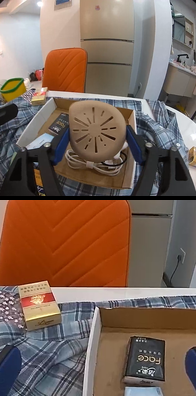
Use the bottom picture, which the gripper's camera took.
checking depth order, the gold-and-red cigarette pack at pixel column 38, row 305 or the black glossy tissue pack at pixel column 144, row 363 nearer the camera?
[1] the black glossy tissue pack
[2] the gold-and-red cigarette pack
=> [1] the black glossy tissue pack
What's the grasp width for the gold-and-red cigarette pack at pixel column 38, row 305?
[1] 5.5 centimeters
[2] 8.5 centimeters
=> [1] 5.5 centimeters
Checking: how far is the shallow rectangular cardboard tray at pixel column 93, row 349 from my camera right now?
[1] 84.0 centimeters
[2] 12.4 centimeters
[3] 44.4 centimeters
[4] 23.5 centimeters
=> [4] 23.5 centimeters
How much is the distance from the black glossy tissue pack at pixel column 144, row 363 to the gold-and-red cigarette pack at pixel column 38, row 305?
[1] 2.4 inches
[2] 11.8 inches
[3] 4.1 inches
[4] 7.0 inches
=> [4] 7.0 inches
